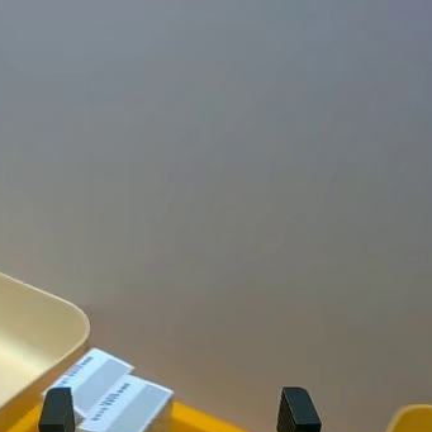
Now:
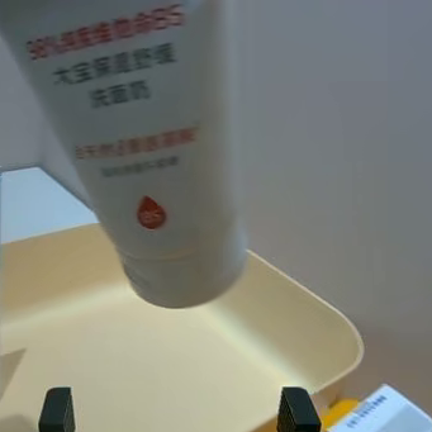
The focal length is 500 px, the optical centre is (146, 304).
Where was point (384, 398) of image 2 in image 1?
[91, 358]
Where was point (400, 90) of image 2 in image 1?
[57, 117]
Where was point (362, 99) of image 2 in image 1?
[34, 127]
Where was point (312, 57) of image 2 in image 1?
out of view
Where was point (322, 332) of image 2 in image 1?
[63, 323]
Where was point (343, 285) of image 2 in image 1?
[67, 280]
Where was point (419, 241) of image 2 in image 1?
[104, 231]
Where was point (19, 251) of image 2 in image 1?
out of view
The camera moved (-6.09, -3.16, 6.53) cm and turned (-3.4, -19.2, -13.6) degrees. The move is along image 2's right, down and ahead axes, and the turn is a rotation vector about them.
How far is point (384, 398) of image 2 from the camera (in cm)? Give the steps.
In image 1: (91, 358)
Lens distortion: small
With the camera's turn undone = (91, 358) rotated by (3.4, 19.2, 13.6) degrees = (251, 334)
Shift in x = 251 - 384 = -133 px
Pixels from centre = 251 - 146 = 105 px
Depth = (focal length × move right - pixels from centre × move ahead) / shift = (500 × (-6.09) - 105 × 6.53) / (-133) = (-3045 - 685.65) / (-133) = -3730.65 / (-133) = 28.1 cm
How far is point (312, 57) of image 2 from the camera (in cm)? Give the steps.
In image 1: out of view, so can't triangulate
Depth by eye ≈ 34.7 cm
